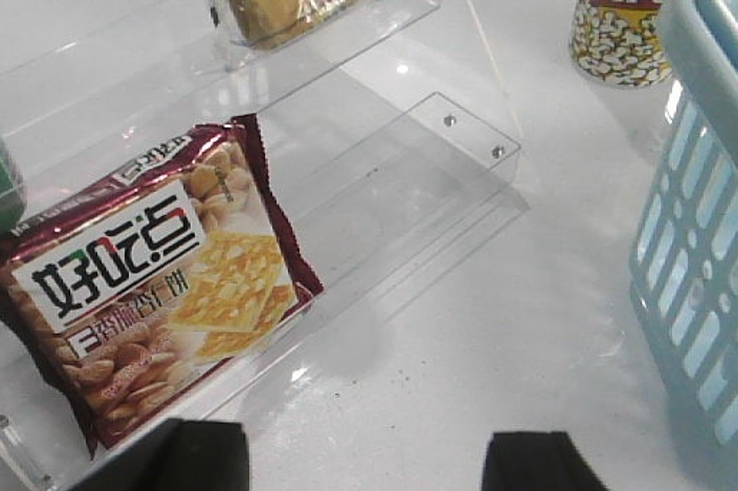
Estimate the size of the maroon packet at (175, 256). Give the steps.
True size ≈ 13.5 cm
Edge pixels: (33, 355), (270, 191)
Apparent size = √((270 − 33)² + (355 − 191)²) = 288 px
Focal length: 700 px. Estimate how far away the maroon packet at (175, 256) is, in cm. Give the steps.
Distance = focal length × true size ÷ apparent size = 700 × 13.5 ÷ 288 = 32.8 cm
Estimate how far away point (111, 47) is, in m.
0.577
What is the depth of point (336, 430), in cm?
38.1
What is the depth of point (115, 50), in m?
0.575
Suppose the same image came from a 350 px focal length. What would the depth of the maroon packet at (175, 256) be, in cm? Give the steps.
Distance = focal length × true size ÷ apparent size = 350 × 13.5 ÷ 288 = 16.4 cm
